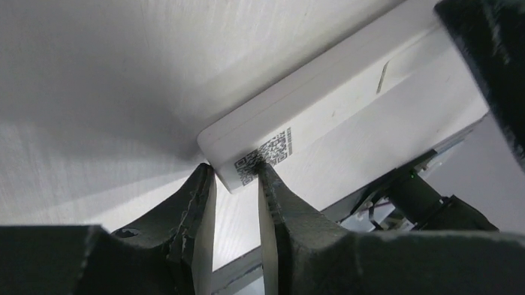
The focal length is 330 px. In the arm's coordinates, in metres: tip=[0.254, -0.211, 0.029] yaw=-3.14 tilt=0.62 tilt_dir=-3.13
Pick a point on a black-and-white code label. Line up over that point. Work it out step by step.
Black-and-white code label: at (267, 152)
Spot straight below the gripper: (238, 171)
Error right in the image ≈ 0.011 m
Error up in the image ≈ 0.012 m
Image right, in the arm's axes = (cos(yaw), sin(yaw)) = (cos(-3.14), sin(-3.14)) = (-1.000, -0.002)
Image up, in the arm's axes = (-sin(yaw), cos(yaw)) = (0.002, -1.000)
Move = error right × image right + error up × image up = 0.011 × (-1.000, -0.002) + 0.012 × (0.002, -1.000) = (-0.011, -0.012) m
New position = tip + move = (0.254, -0.211) + (-0.011, -0.012) = (0.243, -0.223) m
Length of the move = √((-0.011)² + (-0.012)²) = 0.016 m
Already lined up (within 0.02 m)? 0.016 < 0.02, so yes
